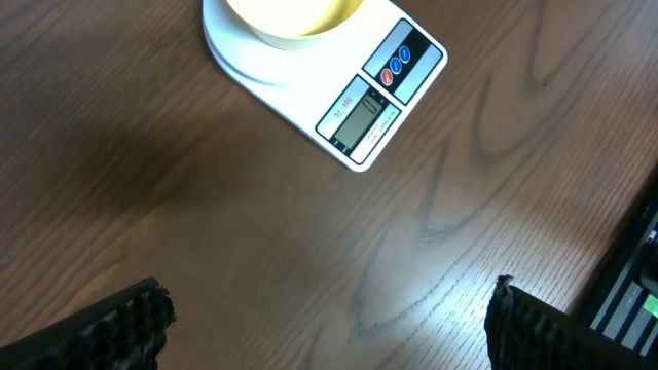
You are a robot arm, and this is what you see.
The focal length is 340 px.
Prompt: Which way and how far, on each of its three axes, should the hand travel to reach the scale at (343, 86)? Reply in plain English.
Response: Getting the fingertips onto the scale at (343, 86) requires moving 1.1 centimeters to the right, 1.8 centimeters up and 24.5 centimeters forward.

